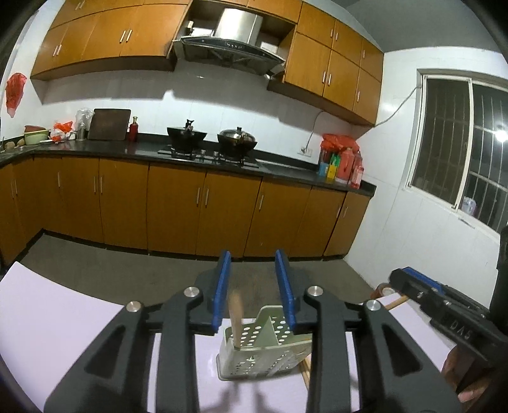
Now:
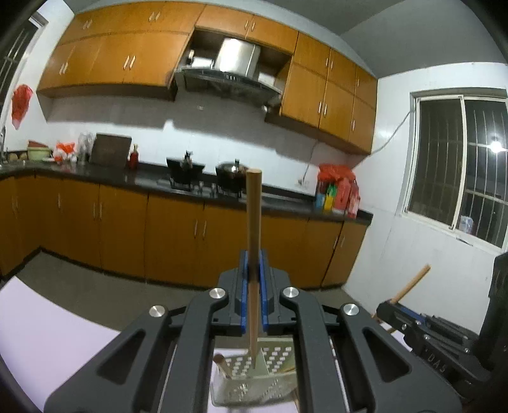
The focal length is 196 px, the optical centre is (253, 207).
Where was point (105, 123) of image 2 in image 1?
[102, 99]
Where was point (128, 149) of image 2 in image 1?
[127, 121]
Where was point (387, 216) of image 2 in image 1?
[390, 189]
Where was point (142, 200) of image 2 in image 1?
[143, 170]
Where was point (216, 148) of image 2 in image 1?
[217, 117]
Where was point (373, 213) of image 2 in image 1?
[376, 185]
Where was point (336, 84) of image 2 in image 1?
[340, 55]
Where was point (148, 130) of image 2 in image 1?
[147, 101]
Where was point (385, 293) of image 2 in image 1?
[388, 264]
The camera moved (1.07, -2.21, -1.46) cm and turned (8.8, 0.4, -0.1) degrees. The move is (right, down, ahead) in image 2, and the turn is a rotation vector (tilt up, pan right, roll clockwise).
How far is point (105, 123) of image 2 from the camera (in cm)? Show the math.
Same point in image 1: (102, 99)
Lens distortion: too large to triangulate
Depth by eye ≈ 136.1 cm
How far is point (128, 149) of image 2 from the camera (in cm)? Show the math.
Same point in image 1: (127, 121)
Lens distortion: too large to triangulate
Depth by eye ≈ 146.9 cm
